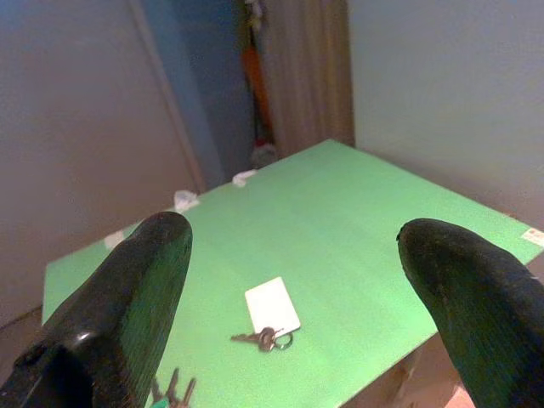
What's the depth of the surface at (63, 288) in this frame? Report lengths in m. The depth is 0.512m.
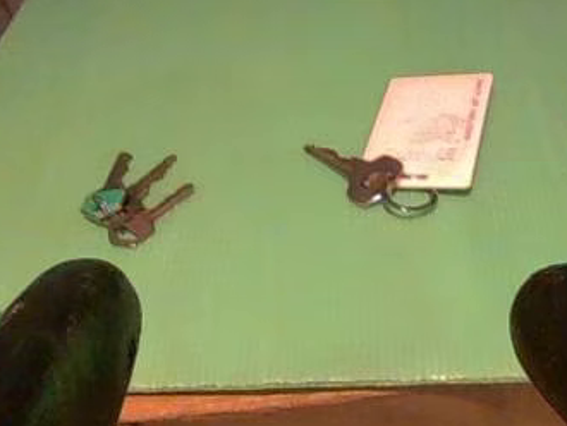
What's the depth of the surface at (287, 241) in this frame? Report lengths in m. The depth is 0.281m.
